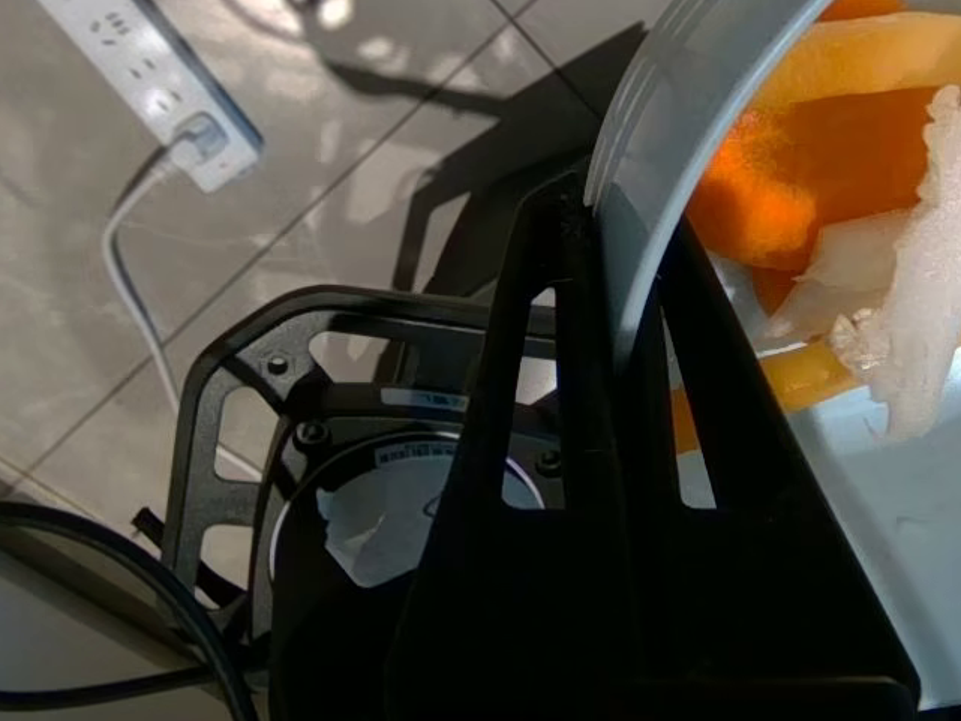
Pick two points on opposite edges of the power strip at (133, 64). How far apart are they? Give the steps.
Real size ≈ 6.2 cm
Edges: (110, 85), (174, 30)
Apparent size = √((174 - 110)² + (85 - 30)²) = 84 px
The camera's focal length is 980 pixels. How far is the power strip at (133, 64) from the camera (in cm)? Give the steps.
Distance = focal length × real size / apparent size = 980 × 6.2 / 84 = 72.3 cm
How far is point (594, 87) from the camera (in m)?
0.817
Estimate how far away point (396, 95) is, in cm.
79.2
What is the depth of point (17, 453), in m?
0.885
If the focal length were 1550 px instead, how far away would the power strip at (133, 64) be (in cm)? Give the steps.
Distance = focal length × real size / apparent size = 1550 × 6.2 / 84 = 114.4 cm
